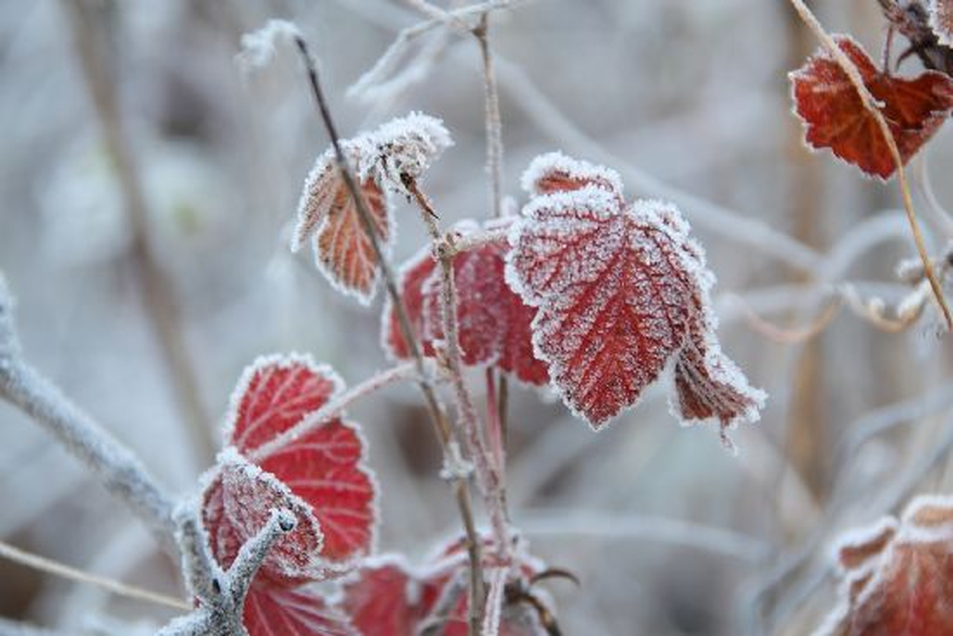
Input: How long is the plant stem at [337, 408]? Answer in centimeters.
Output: 3.9 cm
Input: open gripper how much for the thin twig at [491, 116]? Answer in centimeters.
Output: 0.3 cm
